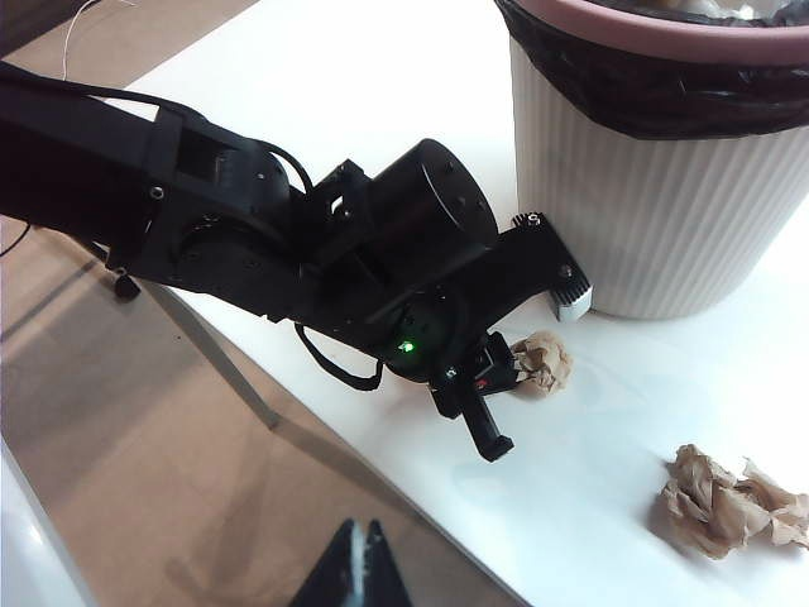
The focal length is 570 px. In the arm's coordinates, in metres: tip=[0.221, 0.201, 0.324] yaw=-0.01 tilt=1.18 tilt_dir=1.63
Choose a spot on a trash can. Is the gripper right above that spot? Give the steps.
Trash can: at (661, 119)
Spot straight below the gripper: below the picture
Gap right in the picture ≈ 0.108 m
Gap up in the picture ≈ 0.202 m
Picture right, in the arm's axes = (cos(yaw), sin(yaw)) = (cos(-0.01), sin(-0.01)) = (1.000, -0.010)
Picture up, in the arm's axes = (-sin(yaw), cos(yaw)) = (0.010, 1.000)
Move = gap right * picture right + gap up * picture up = 0.108 * (1.000, -0.010) + 0.202 * (0.010, 1.000) = (0.110, 0.201) m
Goal = tip + move = (0.221, 0.201) + (0.110, 0.201) = (0.331, 0.402) m
Length of the move = sqrt(0.110^2 + 0.201^2) = 0.229 m
Lined up (within 0.02 m)? 0.229 >= 0.02, so no
